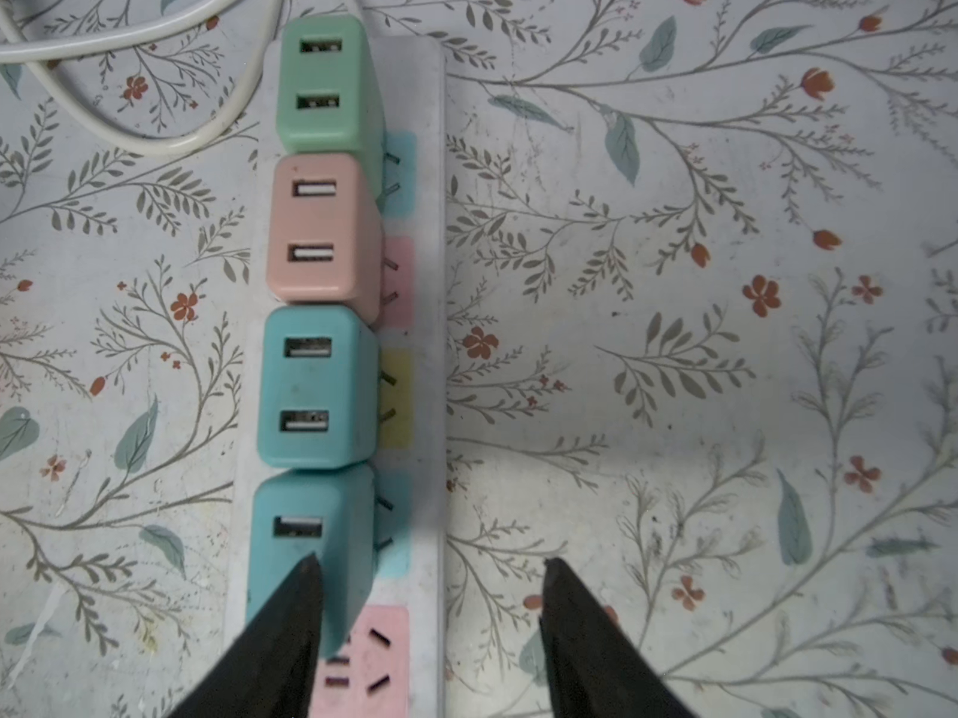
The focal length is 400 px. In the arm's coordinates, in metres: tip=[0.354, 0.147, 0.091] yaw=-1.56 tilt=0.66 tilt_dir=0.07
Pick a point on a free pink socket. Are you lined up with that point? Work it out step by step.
Free pink socket: at (376, 658)
Where the gripper would land if lowered straight down: (434, 531)
Error right in the picture ≈ -0.019 m
Error up in the picture ≈ -0.039 m
Picture right, in the arm's axes = (cos(yaw), sin(yaw)) = (cos(-1.56), sin(-1.56)) = (0.011, -1.000)
Picture up, in the arm's axes = (-sin(yaw), cos(yaw)) = (1.000, 0.011)
Move = error right × picture right + error up × picture up = -0.019 × (0.011, -1.000) + (-0.039) × (1.000, 0.011) = (-0.039, 0.019) m
New position = tip + move = (0.354, 0.147) + (-0.039, 0.019) = (0.315, 0.166) m
Distance to move = √((-0.039)² + 0.019²) = 0.043 m
Lined up (within 0.02 m)? 0.043 ≥ 0.02, so no
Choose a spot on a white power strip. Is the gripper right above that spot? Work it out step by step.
White power strip: at (430, 311)
Where the gripper would land if lowered straight down: (434, 531)
Error right in the picture ≈ -0.001 m
Error up in the picture ≈ 0.074 m
Picture right, in the arm's axes = (cos(yaw), sin(yaw)) = (cos(-1.56), sin(-1.56)) = (0.011, -1.000)
Picture up, in the arm's axes = (-sin(yaw), cos(yaw)) = (1.000, 0.011)
Move = error right × picture right + error up × picture up = -0.001 × (0.011, -1.000) + 0.074 × (1.000, 0.011) = (0.074, 0.002) m
New position = tip + move = (0.354, 0.147) + (0.074, 0.002) = (0.428, 0.149) m
Distance to move = √(0.074² + 0.002²) = 0.074 m
Lined up (within 0.02 m)? 0.074 ≥ 0.02, so no
